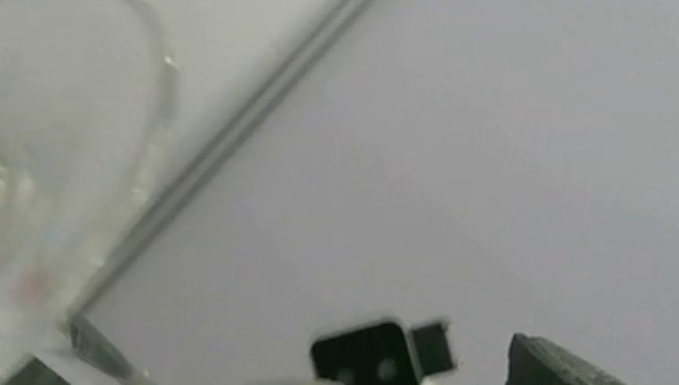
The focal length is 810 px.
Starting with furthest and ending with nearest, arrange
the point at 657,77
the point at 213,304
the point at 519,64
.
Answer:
the point at 213,304
the point at 519,64
the point at 657,77

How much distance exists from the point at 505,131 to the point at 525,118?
26 mm

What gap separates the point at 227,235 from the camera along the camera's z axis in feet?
3.284

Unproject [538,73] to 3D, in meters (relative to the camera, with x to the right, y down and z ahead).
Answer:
(0.220, -0.131, 0.913)

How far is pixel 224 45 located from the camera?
0.925 metres

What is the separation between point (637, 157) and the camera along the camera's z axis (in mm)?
851

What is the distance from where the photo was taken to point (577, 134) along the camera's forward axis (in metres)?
0.879

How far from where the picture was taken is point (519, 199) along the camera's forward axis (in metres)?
0.882

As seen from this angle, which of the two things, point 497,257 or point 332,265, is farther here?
point 332,265

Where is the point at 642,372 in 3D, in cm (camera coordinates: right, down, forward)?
(29.9, 17.9, 79.2)

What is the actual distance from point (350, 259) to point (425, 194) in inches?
4.48

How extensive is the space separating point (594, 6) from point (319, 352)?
70.4 centimetres

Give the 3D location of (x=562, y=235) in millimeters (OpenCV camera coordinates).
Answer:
(235, 46, 856)

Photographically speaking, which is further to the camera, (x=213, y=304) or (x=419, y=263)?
(x=213, y=304)

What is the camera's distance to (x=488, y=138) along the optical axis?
2.996ft

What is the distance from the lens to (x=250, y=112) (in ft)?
3.309

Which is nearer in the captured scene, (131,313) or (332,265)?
(332,265)

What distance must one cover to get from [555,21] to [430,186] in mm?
230

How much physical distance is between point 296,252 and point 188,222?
0.524ft

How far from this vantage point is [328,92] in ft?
3.286

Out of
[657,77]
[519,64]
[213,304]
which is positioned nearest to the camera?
[657,77]

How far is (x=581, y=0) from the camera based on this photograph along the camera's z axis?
3.008 ft

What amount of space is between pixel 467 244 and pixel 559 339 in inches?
5.56
